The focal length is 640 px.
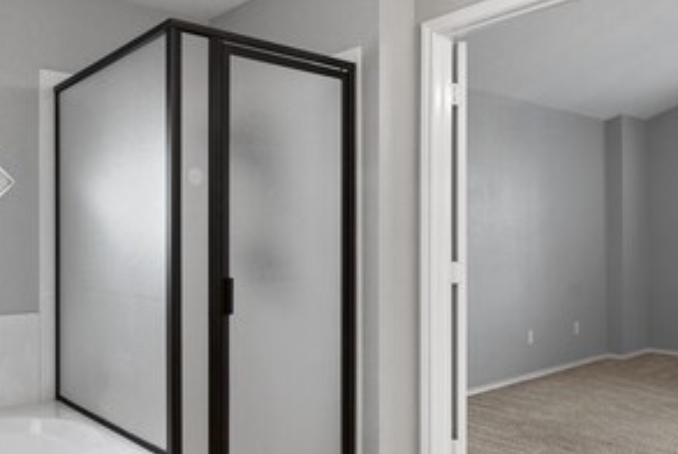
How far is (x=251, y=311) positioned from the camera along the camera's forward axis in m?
2.29

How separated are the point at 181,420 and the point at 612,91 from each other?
5556 millimetres

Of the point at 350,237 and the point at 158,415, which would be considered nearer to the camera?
the point at 158,415

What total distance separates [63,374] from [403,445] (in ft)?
4.91

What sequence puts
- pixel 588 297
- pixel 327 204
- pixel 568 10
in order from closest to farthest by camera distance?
pixel 327 204 → pixel 568 10 → pixel 588 297

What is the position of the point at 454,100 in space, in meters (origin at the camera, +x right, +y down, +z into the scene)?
(0.44, -0.51, 2.82)

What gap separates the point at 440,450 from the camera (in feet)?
8.84

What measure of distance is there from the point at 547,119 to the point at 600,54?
0.90 m

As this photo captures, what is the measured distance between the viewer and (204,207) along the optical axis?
2.16 m

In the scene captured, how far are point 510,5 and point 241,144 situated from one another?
3.58ft

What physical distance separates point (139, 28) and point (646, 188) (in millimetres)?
6109

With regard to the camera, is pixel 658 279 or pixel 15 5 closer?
pixel 15 5

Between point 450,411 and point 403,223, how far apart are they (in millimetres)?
799

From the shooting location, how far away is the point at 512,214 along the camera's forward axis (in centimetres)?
584

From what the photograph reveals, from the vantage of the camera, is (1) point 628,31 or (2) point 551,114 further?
(2) point 551,114

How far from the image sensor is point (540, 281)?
6.15m

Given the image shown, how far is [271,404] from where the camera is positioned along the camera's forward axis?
2334mm

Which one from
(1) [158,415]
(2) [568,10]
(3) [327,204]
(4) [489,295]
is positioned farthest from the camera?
(4) [489,295]

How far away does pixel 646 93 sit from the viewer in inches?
267

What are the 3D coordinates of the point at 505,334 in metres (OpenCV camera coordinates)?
(1.32, 0.92, 5.66)

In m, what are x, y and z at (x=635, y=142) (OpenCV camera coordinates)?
(2.92, -0.83, 7.41)

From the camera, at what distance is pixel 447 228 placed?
2757 mm

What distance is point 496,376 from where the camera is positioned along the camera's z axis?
5536 mm
